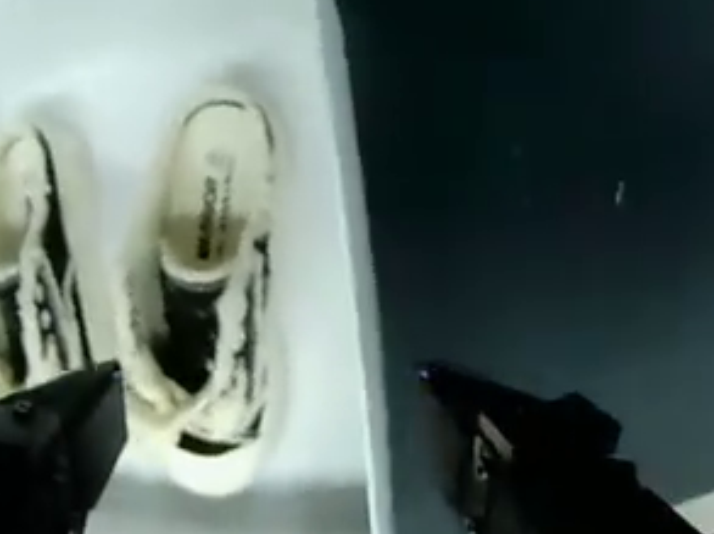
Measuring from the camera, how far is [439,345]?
1.097 ft

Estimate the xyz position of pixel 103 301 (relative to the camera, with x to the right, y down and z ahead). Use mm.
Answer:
(-180, 29, 339)

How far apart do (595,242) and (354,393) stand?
0.19 m

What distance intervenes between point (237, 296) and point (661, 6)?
1.143 ft

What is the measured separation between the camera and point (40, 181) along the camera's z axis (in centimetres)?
28.9

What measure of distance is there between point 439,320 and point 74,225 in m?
0.26

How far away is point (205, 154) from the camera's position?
0.971 ft

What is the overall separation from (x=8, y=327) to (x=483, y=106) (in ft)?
1.13

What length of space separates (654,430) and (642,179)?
7.37 inches

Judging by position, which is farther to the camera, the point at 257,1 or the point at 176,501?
the point at 176,501

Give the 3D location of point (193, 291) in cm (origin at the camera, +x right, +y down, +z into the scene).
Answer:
(-8.4, 1.4, 25.8)

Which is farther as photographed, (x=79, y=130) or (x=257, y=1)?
(x=79, y=130)

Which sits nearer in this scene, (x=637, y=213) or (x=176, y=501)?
(x=637, y=213)

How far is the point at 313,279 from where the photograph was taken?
33.0 cm

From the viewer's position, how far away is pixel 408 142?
31.8 centimetres

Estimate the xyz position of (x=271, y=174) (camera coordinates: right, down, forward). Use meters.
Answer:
(-0.046, -0.050, 0.276)

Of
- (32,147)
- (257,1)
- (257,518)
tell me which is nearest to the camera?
(257,1)

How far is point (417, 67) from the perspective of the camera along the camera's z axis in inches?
12.26

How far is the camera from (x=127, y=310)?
0.26m

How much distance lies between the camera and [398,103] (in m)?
0.32

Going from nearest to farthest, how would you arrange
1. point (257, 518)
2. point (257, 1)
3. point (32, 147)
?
point (257, 1)
point (32, 147)
point (257, 518)

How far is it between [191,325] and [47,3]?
193mm

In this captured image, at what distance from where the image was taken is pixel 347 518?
35.3 centimetres
